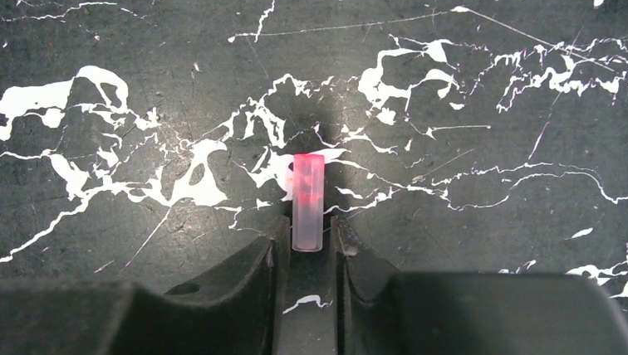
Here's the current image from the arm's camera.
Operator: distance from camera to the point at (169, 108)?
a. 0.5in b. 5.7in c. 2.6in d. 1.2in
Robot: b.
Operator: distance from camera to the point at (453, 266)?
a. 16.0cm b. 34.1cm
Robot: a.
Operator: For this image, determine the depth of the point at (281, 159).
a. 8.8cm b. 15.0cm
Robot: b.
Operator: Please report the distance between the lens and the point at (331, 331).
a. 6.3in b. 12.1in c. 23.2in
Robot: a.
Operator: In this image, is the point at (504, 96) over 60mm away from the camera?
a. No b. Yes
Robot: b.
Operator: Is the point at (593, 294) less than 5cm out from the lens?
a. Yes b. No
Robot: a.
